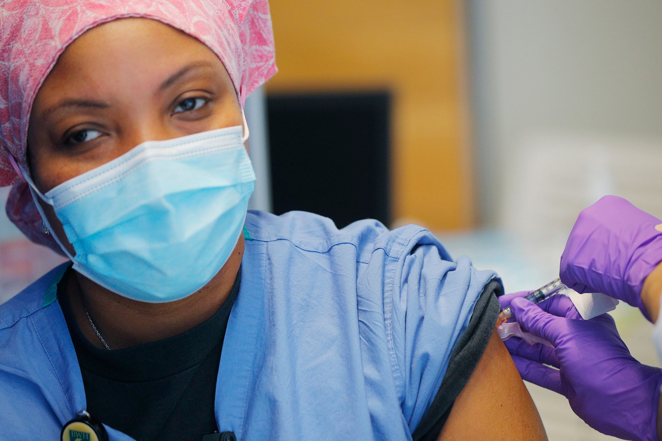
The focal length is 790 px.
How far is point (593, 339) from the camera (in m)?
0.57
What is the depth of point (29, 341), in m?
0.62
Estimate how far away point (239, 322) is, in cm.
60.3
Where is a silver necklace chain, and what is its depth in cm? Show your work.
Location: (96, 329)
Edge pixels: (83, 306), (108, 349)
Span in the image = √((108 - 83)² + (349 - 306)²) = 50 px
Actual span ≈ 4.1 cm
Depth = focal length · actual span / span in the image = 790 · 4.1 / 50 = 64.8 cm
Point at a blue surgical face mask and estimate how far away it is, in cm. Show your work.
Location: (158, 214)
Edge pixels: (67, 252), (253, 173)
Span in the image = √((253 - 67)² + (252 - 173)²) = 202 px
Actual span ≈ 14.1 cm
Depth = focal length · actual span / span in the image = 790 · 14.1 / 202 = 55.1 cm
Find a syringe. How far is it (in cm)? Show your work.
Location: (534, 298)
Edge pixels: (496, 320), (561, 283)
Span in the image = √((561 - 496)² + (320 - 283)²) = 75 px
Actual span ≈ 5.9 cm
Depth = focal length · actual span / span in the image = 790 · 5.9 / 75 = 62.1 cm
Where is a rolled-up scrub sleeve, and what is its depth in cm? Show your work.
Location: (435, 328)
Edge pixels: (427, 438), (441, 245)
Span in the image = √((441 - 427)² + (438 - 245)²) = 194 px
Actual span ≈ 13.9 cm
Depth = focal length · actual span / span in the image = 790 · 13.9 / 194 = 56.6 cm
